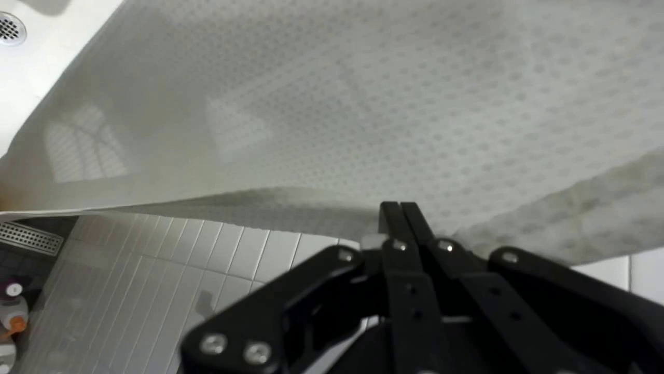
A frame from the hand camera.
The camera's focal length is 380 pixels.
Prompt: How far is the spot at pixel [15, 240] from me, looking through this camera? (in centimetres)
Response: Roughly 132.1cm from the viewpoint.

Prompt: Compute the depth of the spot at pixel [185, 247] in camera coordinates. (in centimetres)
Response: The spot at pixel [185, 247] sits about 77.3cm away.

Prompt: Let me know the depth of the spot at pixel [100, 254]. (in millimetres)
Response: The spot at pixel [100, 254] sits about 1106mm away.

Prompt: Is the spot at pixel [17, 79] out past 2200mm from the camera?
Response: no

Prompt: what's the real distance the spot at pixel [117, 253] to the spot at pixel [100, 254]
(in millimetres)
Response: It comes to 131mm.

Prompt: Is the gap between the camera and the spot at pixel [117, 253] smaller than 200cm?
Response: yes

